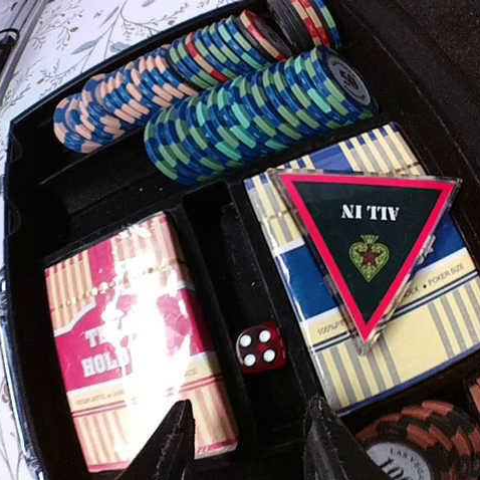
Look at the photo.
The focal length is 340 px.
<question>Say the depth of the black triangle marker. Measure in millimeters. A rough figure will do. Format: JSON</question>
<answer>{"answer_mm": 102}</answer>
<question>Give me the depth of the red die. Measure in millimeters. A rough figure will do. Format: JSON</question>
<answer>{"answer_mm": 114}</answer>
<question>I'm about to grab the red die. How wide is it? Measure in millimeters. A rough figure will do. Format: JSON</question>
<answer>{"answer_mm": 16}</answer>
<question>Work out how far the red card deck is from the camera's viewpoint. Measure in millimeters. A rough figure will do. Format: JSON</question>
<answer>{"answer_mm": 116}</answer>
